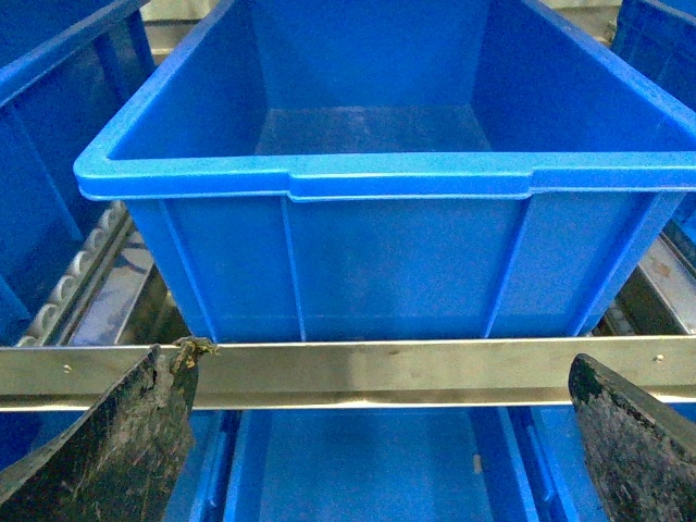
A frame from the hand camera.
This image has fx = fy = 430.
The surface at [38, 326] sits 33.6 cm from the camera.
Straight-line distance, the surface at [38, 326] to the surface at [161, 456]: 32.6 cm.
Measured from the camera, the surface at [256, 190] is 21.4 cm away.
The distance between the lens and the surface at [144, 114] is 26.2 cm.
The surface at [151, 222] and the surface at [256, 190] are 7.2 cm apart.
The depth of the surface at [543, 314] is 30.2 cm.
